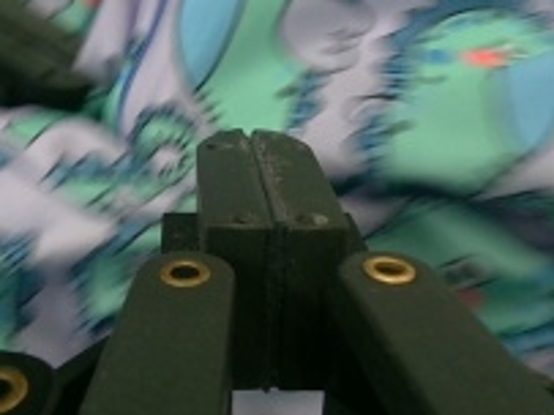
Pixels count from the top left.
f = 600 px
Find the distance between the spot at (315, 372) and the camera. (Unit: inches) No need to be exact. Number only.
3
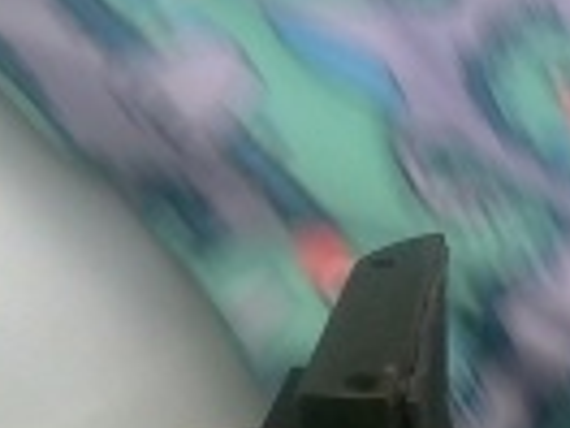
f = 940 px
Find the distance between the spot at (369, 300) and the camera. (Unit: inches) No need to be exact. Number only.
4
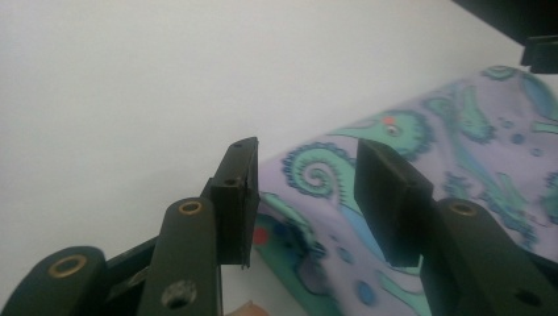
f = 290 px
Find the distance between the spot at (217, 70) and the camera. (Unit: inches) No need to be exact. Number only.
8
